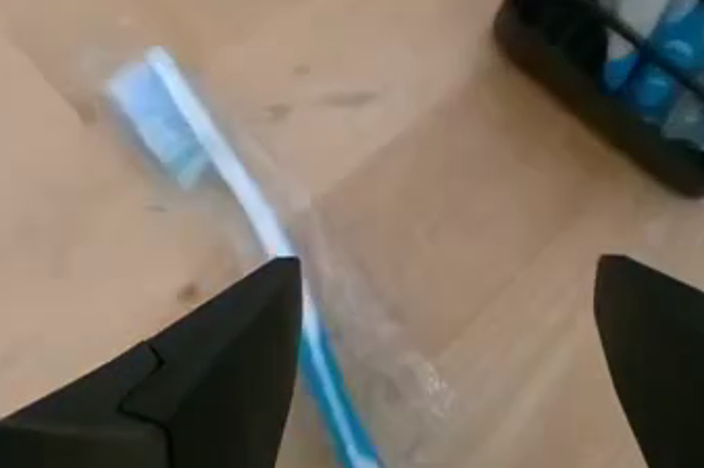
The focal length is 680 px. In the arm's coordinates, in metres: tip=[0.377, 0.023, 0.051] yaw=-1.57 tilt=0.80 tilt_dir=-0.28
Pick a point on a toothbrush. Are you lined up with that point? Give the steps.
Toothbrush: pixel (153, 94)
Spot straight below the gripper: (360, 333)
Error right in the image ≈ -0.054 m
Error up in the image ≈ 0.055 m
Image right, in the arm's axes = (cos(yaw), sin(yaw)) = (cos(-1.57), sin(-1.57)) = (0.001, -1.000)
Image up, in the arm's axes = (-sin(yaw), cos(yaw)) = (1.000, 0.001)
Move = error right × image right + error up × image up = -0.054 × (0.001, -1.000) + 0.055 × (1.000, 0.001) = (0.055, 0.054) m
New position = tip + move = (0.377, 0.023) + (0.055, 0.054) = (0.432, 0.077) m
Length of the move = √(0.055² + 0.054²) = 0.077 m
Lined up (within 0.02 m)? 0.077 ≥ 0.02, so no
